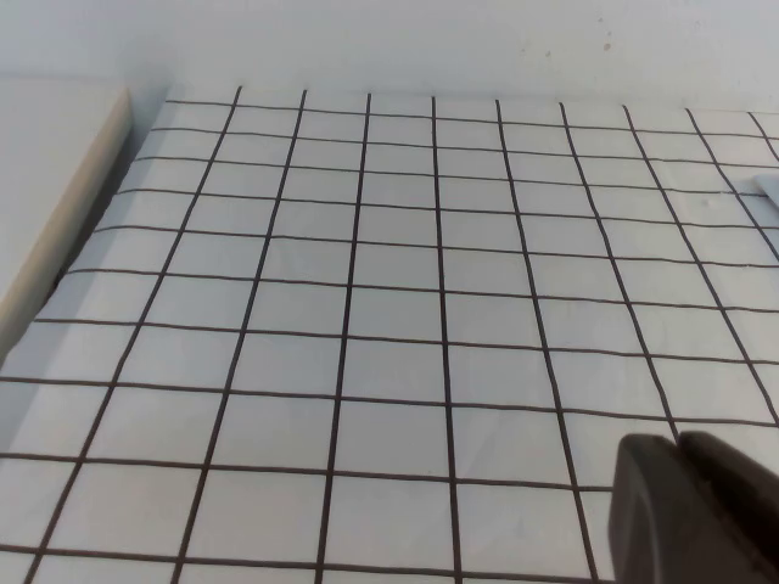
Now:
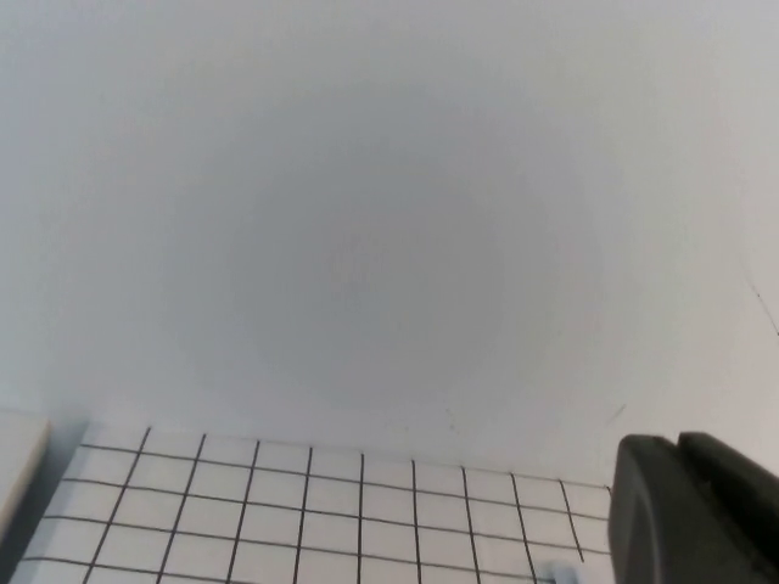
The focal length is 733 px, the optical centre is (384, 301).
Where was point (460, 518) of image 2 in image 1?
[629, 148]
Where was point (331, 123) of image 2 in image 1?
out of view
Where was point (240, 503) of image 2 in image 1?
[358, 145]
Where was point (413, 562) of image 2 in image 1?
[578, 186]
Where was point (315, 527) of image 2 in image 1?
[452, 161]
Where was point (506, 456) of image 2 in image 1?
[679, 85]
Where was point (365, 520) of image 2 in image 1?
[512, 153]
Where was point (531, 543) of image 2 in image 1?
[723, 165]
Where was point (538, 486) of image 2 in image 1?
[721, 116]
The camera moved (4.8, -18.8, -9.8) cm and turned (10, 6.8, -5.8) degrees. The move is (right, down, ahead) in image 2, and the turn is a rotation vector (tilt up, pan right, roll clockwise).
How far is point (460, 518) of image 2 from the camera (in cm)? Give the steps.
Match in image 1: (629, 148)
Lens distortion: small
Corrected for the turn = (629, 148) rotated by (-10, -6.8, 5.8) degrees = (539, 301)
Shift in y = 301 - 518 = -217 px
Pixels from centre = 301 - 301 = 0 px
Depth = (focal length * move down - pixels from centre * move ahead) / shift = (733 * (-18.8) - 0 * (-9.8)) / (-217) = (-13780.4 - 0) / (-217) = -13780.4 / (-217) = 63.5 cm
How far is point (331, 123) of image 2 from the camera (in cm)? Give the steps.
Match in image 1: out of view, so can't triangulate
Depth ~ 53.1 cm
